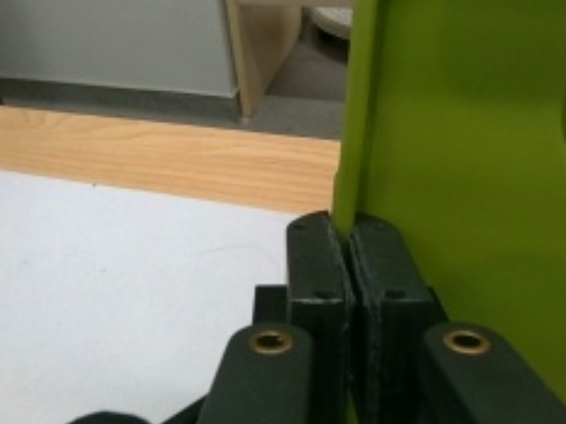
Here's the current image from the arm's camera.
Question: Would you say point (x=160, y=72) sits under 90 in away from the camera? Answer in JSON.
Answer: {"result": true}

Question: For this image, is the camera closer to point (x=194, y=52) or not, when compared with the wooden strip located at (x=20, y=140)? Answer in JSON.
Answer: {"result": false}

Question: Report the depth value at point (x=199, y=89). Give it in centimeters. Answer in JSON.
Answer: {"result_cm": 149.5}

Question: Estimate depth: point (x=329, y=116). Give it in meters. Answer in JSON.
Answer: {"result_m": 1.512}

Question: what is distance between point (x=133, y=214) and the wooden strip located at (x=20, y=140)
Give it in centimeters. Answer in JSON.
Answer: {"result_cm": 15.5}

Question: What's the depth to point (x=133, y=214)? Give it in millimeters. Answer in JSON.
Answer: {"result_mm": 276}

